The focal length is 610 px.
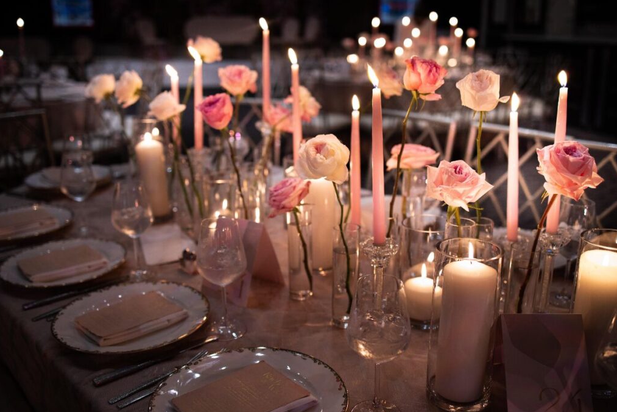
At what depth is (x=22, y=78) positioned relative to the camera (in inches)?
211

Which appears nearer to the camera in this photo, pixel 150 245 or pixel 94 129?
pixel 150 245

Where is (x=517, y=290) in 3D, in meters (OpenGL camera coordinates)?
(0.40, -0.16, -1.18)

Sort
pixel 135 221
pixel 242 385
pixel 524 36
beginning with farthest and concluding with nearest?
pixel 524 36, pixel 135 221, pixel 242 385

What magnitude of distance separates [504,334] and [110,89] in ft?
4.67

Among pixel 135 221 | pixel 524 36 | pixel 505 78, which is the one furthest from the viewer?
pixel 524 36

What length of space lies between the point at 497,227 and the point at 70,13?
10290 mm

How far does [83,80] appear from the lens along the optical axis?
7546 millimetres

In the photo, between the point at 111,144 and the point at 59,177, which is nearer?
the point at 59,177

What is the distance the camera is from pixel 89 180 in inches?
69.9

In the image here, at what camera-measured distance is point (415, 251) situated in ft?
4.20

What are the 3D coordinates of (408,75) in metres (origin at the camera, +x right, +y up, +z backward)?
(0.19, 0.24, -1.14)

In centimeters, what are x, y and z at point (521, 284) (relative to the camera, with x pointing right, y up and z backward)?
(41, -15, -118)

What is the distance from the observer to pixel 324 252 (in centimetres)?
148

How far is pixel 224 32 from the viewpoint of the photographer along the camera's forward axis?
37.2 ft

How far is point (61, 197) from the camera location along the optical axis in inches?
85.1

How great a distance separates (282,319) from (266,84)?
0.78 m

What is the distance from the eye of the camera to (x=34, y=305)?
1.33 m

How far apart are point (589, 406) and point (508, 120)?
4996 millimetres

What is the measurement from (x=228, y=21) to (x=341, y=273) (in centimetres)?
1089

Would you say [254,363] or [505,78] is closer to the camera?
[254,363]

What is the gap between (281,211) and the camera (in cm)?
118

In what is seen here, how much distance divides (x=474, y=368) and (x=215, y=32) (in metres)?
11.1
